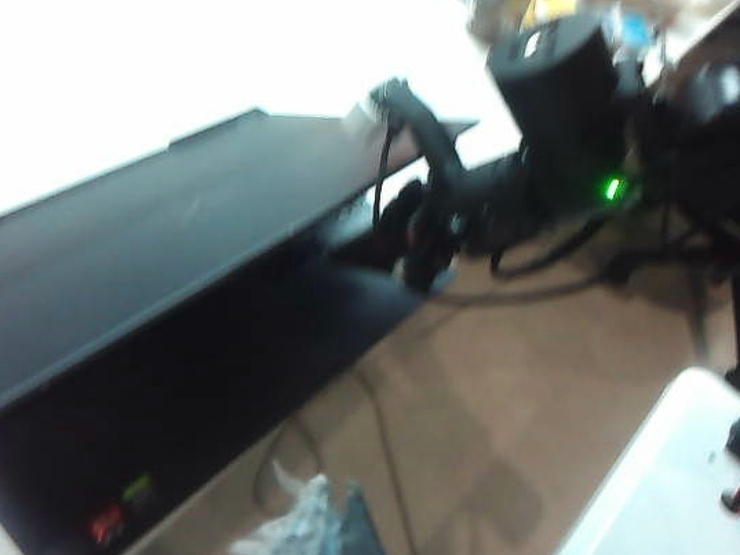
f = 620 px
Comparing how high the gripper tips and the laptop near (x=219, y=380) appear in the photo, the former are lower.
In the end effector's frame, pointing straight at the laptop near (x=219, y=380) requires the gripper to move down.
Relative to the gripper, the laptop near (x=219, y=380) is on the left.
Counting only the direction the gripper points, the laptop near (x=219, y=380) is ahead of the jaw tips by 263 mm.
